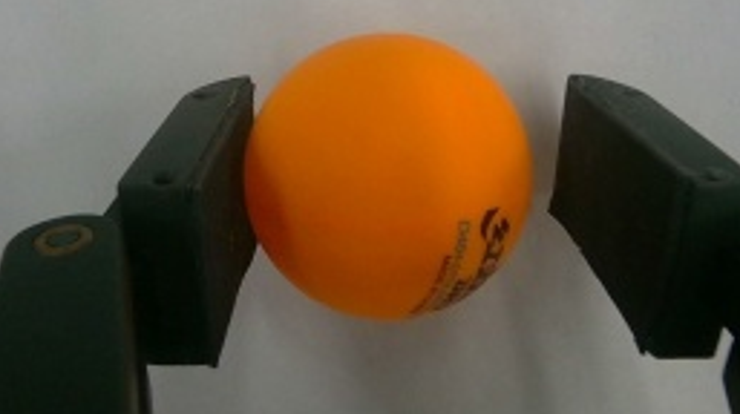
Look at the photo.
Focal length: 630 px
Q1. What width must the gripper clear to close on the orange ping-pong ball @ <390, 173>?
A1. 3.7 cm.

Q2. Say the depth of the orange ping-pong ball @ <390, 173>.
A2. 7.4 cm.

